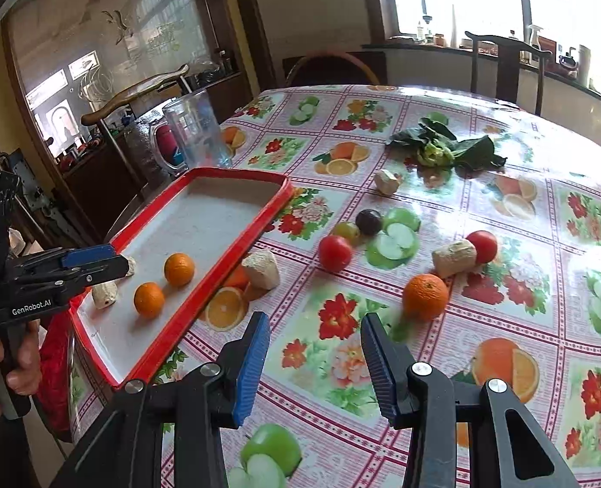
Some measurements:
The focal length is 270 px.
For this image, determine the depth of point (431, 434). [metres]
Its depth is about 0.046m.
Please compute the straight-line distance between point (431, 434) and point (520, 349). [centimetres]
About 17.3cm, straight-line.
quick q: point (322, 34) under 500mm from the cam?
No.
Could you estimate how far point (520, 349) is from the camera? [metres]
Its depth is about 0.142m.
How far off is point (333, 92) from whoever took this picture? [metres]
It's 0.469m away.
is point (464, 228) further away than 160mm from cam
Yes.
